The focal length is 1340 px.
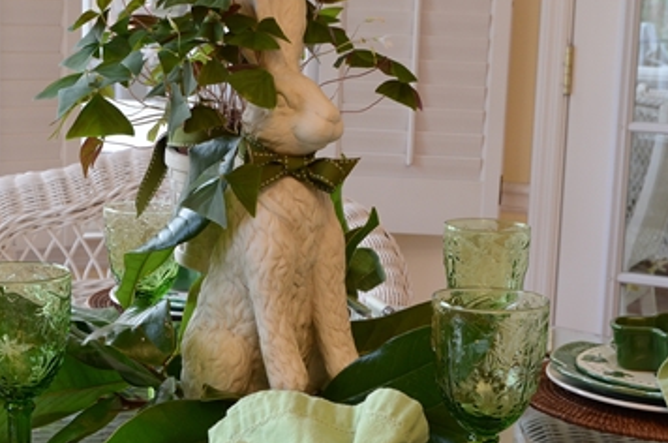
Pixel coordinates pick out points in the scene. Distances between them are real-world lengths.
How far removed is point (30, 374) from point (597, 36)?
8.08ft

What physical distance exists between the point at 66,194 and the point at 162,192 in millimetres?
501

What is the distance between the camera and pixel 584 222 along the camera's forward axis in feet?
11.2

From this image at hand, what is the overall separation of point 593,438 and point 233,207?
1.52 ft

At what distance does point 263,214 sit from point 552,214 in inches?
90.6

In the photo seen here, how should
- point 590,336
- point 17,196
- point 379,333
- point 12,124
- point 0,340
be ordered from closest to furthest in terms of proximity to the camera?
point 0,340
point 379,333
point 590,336
point 17,196
point 12,124

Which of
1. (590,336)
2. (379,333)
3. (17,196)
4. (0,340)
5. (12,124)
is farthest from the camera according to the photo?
(12,124)

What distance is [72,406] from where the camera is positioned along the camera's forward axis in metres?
1.22

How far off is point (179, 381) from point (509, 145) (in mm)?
2348

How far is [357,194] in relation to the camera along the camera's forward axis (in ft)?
11.0

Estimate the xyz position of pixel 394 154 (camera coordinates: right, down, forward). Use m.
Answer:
(0.15, -0.17, 3.35)

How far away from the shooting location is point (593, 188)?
338cm

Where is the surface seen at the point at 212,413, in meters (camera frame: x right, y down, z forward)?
(-0.10, 0.17, 1.15)

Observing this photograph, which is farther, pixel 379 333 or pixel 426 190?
pixel 426 190

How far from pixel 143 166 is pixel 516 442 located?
3.73 feet

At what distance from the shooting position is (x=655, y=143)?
334cm

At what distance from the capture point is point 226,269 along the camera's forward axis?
1214mm

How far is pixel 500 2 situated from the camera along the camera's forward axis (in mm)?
3282

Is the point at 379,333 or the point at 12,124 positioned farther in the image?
the point at 12,124

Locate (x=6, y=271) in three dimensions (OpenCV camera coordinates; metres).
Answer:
(-0.30, 0.04, 1.20)

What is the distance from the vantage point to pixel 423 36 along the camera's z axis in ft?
10.8

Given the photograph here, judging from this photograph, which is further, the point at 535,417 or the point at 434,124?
the point at 434,124

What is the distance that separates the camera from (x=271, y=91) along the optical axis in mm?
1145
